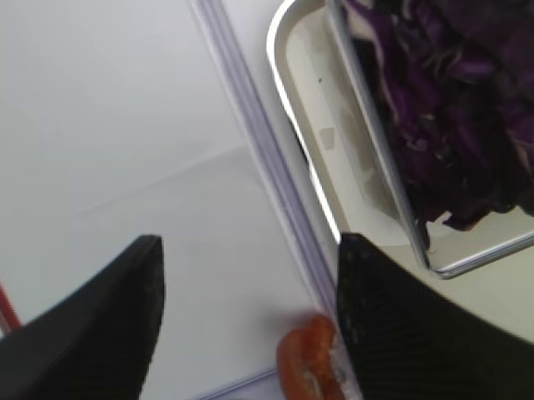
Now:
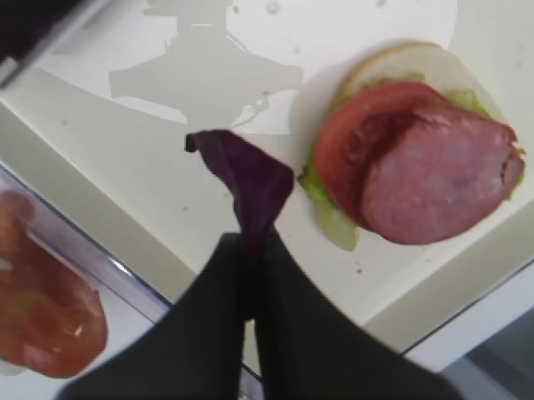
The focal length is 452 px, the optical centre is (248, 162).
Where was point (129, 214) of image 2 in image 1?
hidden
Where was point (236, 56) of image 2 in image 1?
out of view
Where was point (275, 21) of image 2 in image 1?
out of view
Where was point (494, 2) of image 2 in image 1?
out of view
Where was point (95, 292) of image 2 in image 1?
out of view
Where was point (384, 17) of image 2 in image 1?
out of view
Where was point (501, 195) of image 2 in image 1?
out of view
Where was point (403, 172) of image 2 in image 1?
out of view
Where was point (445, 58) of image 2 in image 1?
out of view
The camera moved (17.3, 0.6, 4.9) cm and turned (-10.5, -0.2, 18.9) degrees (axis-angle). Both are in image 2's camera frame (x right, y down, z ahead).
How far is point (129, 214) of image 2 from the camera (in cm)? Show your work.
Same point in image 1: hidden, so can't triangulate
Estimated depth ≈ 22.4 cm
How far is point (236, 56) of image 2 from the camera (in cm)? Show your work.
Same point in image 1: out of view, so can't triangulate
Estimated depth ≈ 20.3 cm
